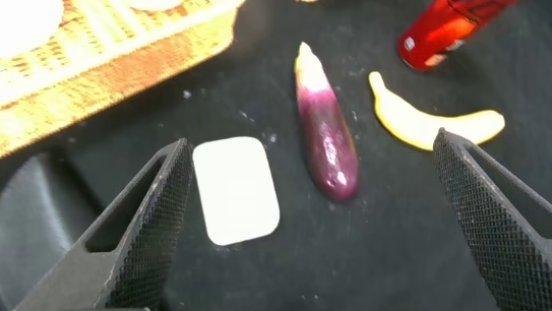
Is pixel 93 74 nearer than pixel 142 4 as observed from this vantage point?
Yes

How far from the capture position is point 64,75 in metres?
0.22

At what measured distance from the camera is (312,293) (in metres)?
0.28

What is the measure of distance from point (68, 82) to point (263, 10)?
0.22 meters

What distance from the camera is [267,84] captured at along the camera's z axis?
1.110 ft

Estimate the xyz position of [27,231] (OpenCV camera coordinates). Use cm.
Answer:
(-16.1, 4.9, 21.6)

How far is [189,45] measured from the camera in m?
0.29

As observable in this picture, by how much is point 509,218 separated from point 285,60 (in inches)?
11.94

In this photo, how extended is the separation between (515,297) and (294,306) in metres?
0.22

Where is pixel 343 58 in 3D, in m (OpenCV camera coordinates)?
(0.078, -0.113, 0.380)

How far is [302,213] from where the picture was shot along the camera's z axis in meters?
0.30

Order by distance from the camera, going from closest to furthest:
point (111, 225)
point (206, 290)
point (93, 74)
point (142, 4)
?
point (111, 225)
point (93, 74)
point (206, 290)
point (142, 4)

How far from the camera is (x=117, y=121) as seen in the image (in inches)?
11.13

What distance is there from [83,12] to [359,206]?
1.028 ft

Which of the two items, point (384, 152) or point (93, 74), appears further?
point (384, 152)

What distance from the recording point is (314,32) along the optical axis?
0.38m

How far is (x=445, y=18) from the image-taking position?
13.55 inches

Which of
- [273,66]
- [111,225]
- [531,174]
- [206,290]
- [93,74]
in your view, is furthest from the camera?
[531,174]

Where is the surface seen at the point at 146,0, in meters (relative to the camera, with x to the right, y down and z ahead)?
(-0.118, -0.142, 0.303)

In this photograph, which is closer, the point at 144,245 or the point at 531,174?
the point at 144,245

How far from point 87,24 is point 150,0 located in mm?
59

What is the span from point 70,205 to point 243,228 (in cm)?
12.4

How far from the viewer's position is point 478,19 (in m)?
0.33
